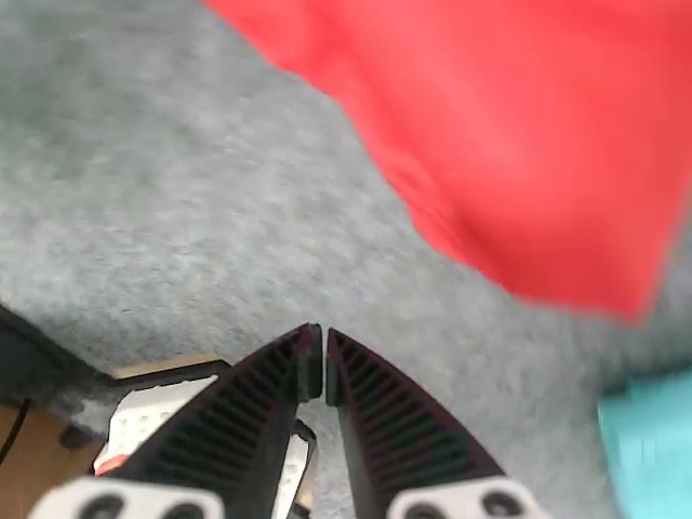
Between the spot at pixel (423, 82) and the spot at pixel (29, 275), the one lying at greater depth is the spot at pixel (29, 275).
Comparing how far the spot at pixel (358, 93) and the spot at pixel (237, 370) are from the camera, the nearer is the spot at pixel (237, 370).
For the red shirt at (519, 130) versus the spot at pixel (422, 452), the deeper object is the red shirt at (519, 130).
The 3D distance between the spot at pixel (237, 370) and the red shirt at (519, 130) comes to 13 centimeters.
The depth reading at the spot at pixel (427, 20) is 17 centimeters.
